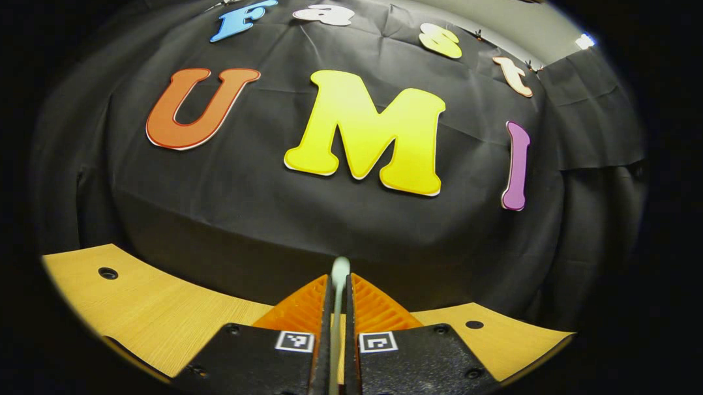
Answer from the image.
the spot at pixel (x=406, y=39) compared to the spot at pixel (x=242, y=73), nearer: the spot at pixel (x=242, y=73)
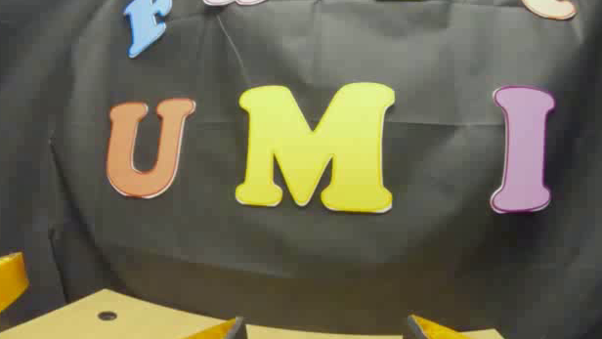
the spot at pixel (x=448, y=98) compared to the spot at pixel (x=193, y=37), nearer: the spot at pixel (x=448, y=98)
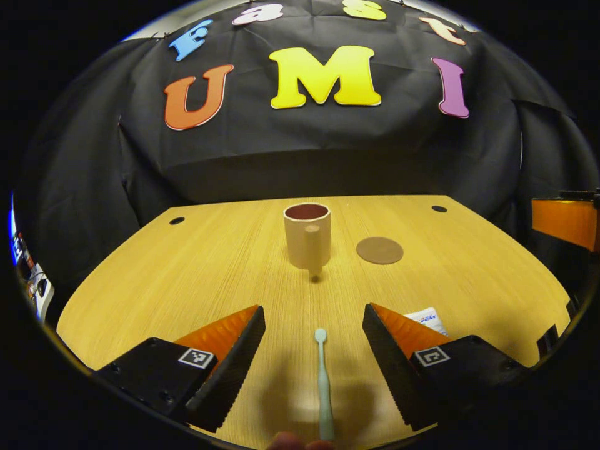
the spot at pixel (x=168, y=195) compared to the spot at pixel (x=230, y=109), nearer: the spot at pixel (x=230, y=109)
